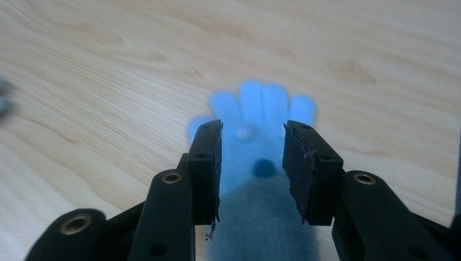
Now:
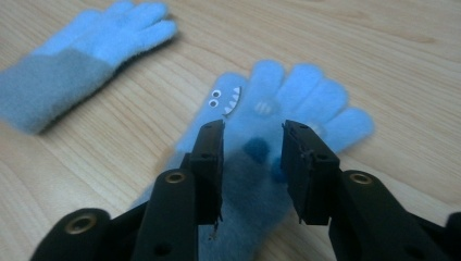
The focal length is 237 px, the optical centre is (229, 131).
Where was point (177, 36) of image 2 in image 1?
[7, 108]
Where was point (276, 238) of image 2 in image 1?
out of view
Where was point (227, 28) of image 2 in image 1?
[65, 96]
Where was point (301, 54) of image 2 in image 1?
[131, 120]
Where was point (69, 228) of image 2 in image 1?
on the gripper
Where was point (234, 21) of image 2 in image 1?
[73, 87]
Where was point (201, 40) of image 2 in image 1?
[35, 112]
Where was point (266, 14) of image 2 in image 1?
[108, 77]
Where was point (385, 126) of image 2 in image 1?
hidden
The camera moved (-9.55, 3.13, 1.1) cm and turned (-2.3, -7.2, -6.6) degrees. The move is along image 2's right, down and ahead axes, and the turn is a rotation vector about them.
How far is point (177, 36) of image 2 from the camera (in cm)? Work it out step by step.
Match in image 1: (7, 108)
Lens distortion: small
Corrected for the turn = (7, 108) rotated by (2.3, 7.2, 6.6) degrees = (60, 80)
Parallax in x = 60 - 177 = -117 px
Pixels from centre = 60 - 229 = -169 px
Depth = (focal length * move right - pixels from centre * move ahead) / parallax = (237 * (-9.55) - (-169) * 1.1) / (-117) = (-2263.35 - (-185.9)) / (-117) = -2077.45 / (-117) = 17.8 cm
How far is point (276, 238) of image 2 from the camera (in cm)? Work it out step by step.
Match in image 1: out of view, so can't triangulate
Depth ~ 10.3 cm
